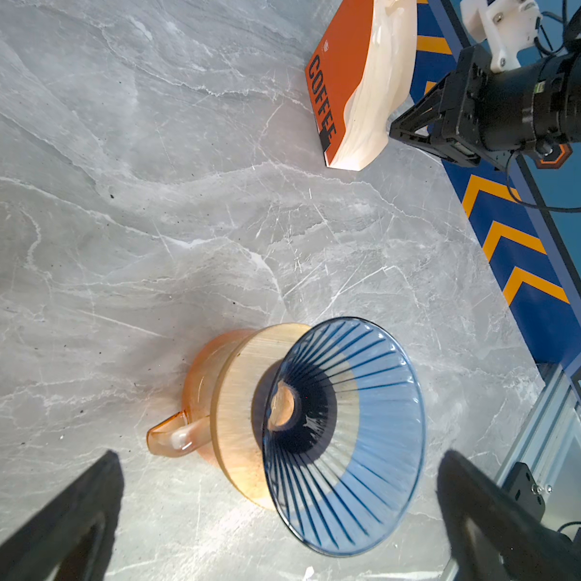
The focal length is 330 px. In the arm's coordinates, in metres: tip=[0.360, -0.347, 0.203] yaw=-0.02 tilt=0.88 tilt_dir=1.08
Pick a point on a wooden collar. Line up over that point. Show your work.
Wooden collar: pixel (236, 403)
Spot straight below the gripper: (187, 431)
Offset right in the picture ≈ 0.021 m
Offset up in the picture ≈ 0.014 m
Picture right, in the arm's axes = (cos(yaw), sin(yaw)) = (cos(-0.02), sin(-0.02)) = (1.000, -0.020)
Picture up, in the arm's axes = (-sin(yaw), cos(yaw)) = (0.020, 1.000)
Move = offset right * picture right + offset up * picture up = 0.021 * (1.000, -0.020) + 0.014 * (0.020, 1.000) = (0.021, 0.014) m
Target = tip + move = (0.360, -0.347) + (0.021, 0.014) = (0.381, -0.333) m
Length of the move = sqrt(0.021^2 + 0.014^2) = 0.025 m
Lined up to begin with (within 0.02 m)? 0.025 >= 0.02, so no
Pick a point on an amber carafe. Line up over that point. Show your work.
Amber carafe: pixel (177, 437)
Spot straight below the gripper: (187, 431)
Offset right in the picture ≈ -0.005 m
Offset up in the picture ≈ -0.003 m
Picture right, in the arm's axes = (cos(yaw), sin(yaw)) = (cos(-0.02), sin(-0.02)) = (1.000, -0.020)
Picture up, in the arm's axes = (-sin(yaw), cos(yaw)) = (0.020, 1.000)
Move = offset right * picture right + offset up * picture up = -0.005 * (1.000, -0.020) + (-0.003) * (0.020, 1.000) = (-0.005, -0.003) m
Target = tip + move = (0.360, -0.347) + (-0.005, -0.003) = (0.355, -0.350) m
Length of the move = sqrt((-0.005)^2 + (-0.003)^2) = 0.006 m
Lined up to begin with (within 0.02 m)? 0.006 < 0.02, so yes
